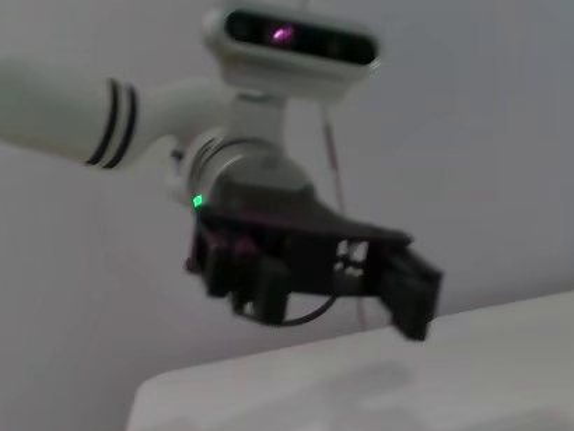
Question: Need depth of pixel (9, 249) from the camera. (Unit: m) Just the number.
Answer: 0.738

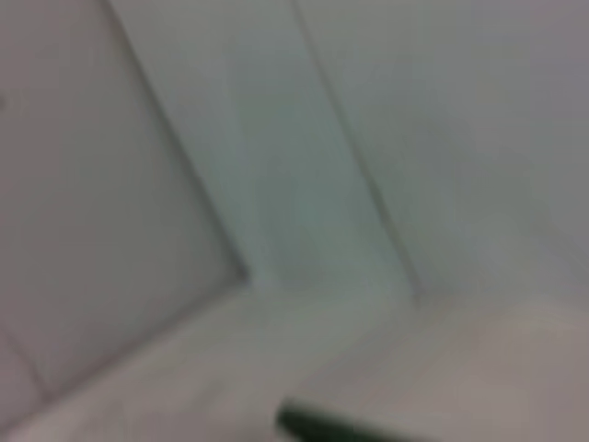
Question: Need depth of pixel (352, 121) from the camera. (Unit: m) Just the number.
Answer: 0.562

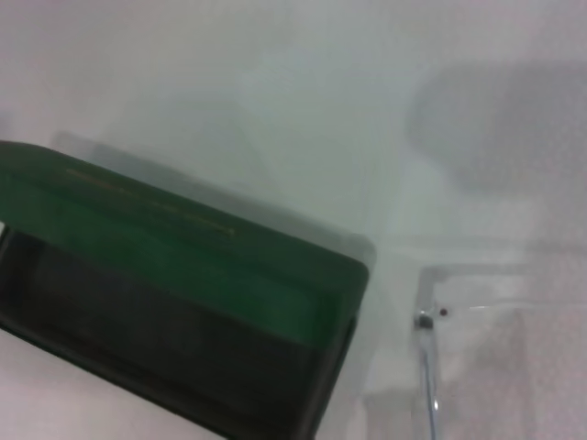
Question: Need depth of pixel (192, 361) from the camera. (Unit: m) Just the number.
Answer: 0.233

